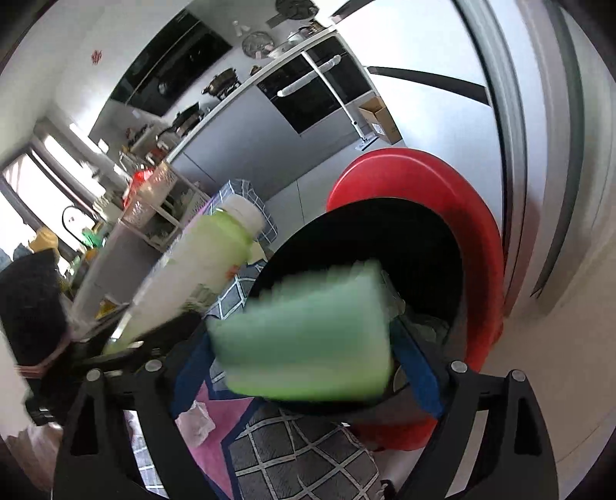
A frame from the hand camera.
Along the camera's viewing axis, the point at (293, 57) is 104.2 cm out.
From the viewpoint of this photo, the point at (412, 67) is 45.9 cm away.
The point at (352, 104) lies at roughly 128.6 cm from the camera.
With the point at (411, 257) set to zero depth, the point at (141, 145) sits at 131.6 cm.
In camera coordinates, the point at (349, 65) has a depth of 110.7 cm.
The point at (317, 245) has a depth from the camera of 28.6 cm.
